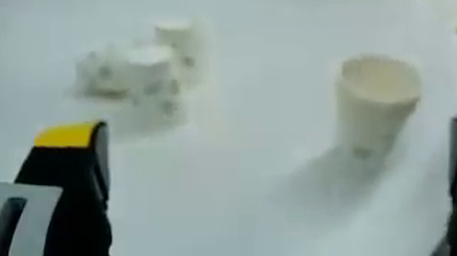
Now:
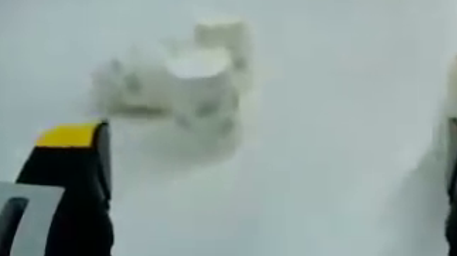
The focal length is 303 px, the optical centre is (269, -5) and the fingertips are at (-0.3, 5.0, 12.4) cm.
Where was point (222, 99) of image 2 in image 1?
[163, 84]
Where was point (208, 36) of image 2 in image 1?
[166, 36]
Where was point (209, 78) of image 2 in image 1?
[151, 66]
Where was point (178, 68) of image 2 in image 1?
[131, 57]
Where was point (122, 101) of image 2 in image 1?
[96, 85]
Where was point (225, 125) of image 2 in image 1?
[167, 106]
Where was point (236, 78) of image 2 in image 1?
[180, 71]
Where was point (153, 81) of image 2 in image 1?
[119, 69]
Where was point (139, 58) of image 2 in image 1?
[112, 52]
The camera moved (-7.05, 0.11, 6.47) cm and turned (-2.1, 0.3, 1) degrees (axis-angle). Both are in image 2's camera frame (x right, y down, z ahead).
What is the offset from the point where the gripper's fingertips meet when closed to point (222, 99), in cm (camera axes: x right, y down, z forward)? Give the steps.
Match in image 1: (163, 84)
Lens distortion: too large to triangulate
Depth ≈ 21.5 cm
Right of the camera ≈ -3.5 cm
Down from the camera ≈ 7.8 cm
From the fingertips = (right, down, depth) − fingertips = (-3.5, 7.8, 21.5) − (-0.3, 5.0, 12.4) = (-3.2, 2.8, 9.1) cm
Between the fingers? no
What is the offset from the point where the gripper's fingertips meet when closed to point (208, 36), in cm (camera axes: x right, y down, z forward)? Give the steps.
Match in image 1: (166, 36)
Lens distortion: too large to triangulate
Depth ≈ 28.0 cm
Right of the camera = (x − centre x) × depth ÷ focal length = (208 − 269) × 28.0 ÷ 303 = -5.6 cm
Down from the camera = (y − centre y) × depth ÷ focal length = (36 − (-5)) × 28.0 ÷ 303 = 3.8 cm
From the fingertips = (right, down, depth) − fingertips = (-5.6, 3.8, 28.0) − (-0.3, 5.0, 12.4) = (-5.3, -1.2, 15.6) cm
Between the fingers? no
